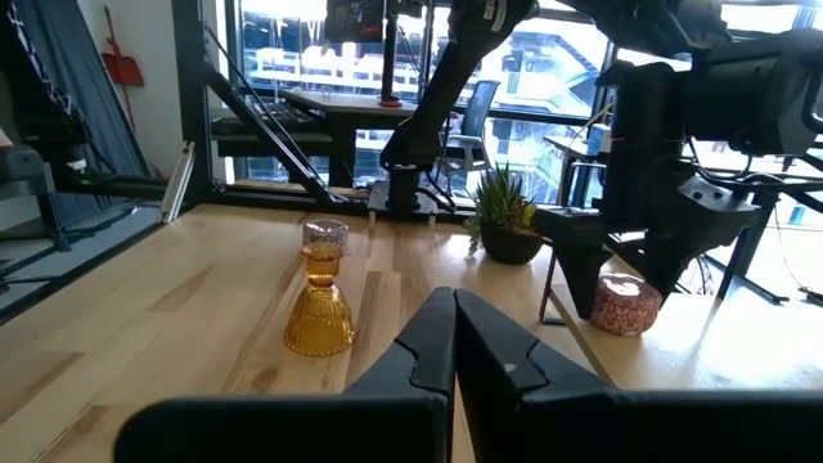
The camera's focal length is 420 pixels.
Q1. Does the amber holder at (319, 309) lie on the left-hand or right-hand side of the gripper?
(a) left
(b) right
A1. a

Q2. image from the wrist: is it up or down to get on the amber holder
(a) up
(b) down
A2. b

